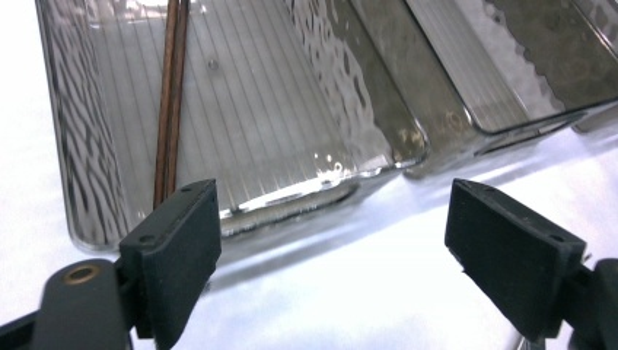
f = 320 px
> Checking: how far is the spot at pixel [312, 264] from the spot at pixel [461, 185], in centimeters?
12.6 centimeters.
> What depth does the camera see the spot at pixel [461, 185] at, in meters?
0.092 meters.
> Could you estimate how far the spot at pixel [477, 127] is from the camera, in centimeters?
16.8 centimeters.
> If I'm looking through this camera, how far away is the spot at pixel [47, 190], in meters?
0.178 meters.
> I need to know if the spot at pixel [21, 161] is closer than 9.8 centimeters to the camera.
Nope.
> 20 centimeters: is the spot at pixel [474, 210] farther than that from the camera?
Nope.
